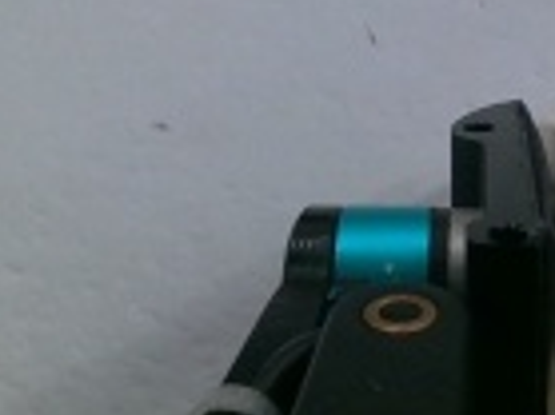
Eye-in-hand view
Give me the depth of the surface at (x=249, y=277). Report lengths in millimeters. 131 millimetres
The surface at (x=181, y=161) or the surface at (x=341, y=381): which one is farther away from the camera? the surface at (x=181, y=161)
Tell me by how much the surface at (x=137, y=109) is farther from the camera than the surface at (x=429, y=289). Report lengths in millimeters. 70 millimetres
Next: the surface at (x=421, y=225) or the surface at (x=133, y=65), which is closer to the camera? the surface at (x=421, y=225)
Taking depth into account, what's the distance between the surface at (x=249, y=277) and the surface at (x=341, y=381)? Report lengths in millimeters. 67 millimetres
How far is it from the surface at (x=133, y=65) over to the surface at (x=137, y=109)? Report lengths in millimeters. 9 millimetres
